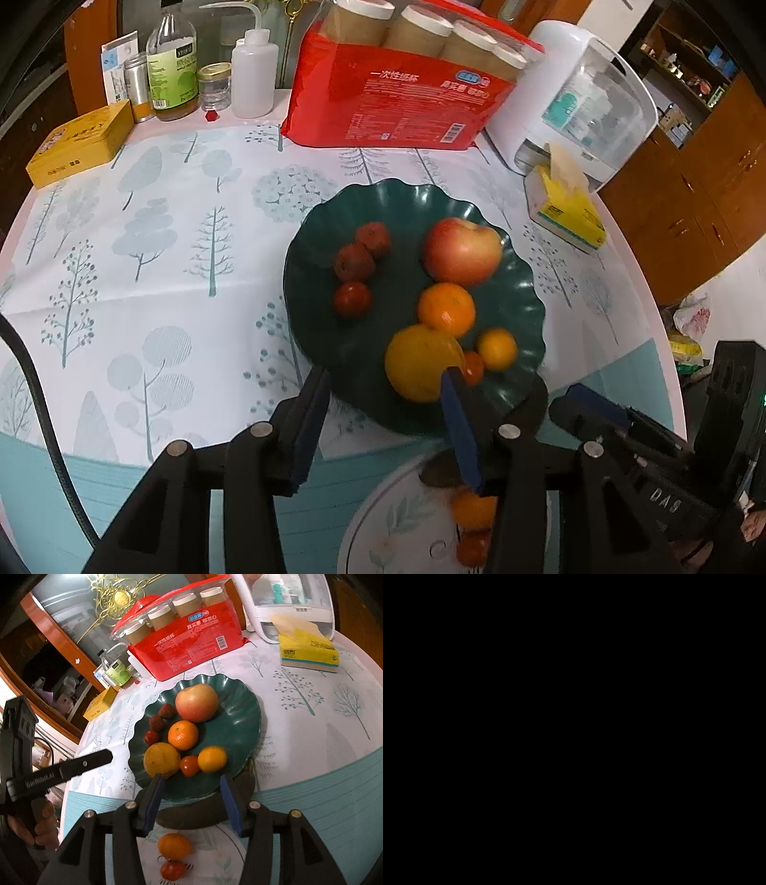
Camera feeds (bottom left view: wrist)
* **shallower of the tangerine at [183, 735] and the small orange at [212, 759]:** small orange
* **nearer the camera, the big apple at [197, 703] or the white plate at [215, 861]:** white plate
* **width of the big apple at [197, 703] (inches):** 2.6
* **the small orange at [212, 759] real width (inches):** 1.4
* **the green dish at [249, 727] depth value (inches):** 7.3
